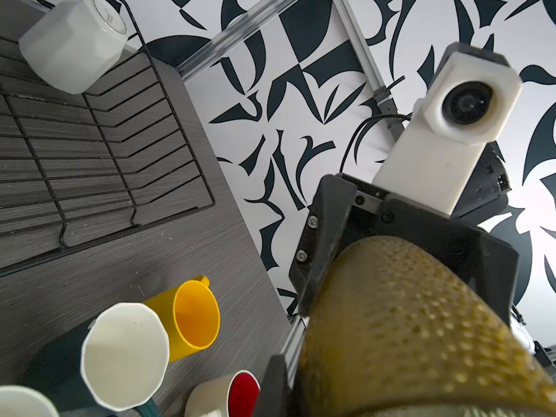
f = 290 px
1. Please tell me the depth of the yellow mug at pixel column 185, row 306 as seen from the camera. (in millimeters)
~411 millimeters.
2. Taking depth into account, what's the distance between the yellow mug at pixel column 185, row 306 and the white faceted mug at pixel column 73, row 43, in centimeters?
~34.7 centimeters.
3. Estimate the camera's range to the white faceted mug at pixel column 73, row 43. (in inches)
~14.0 inches.
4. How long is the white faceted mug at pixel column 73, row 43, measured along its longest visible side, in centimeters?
~12.7 centimeters.
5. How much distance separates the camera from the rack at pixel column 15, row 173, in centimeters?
~33.0 centimeters.
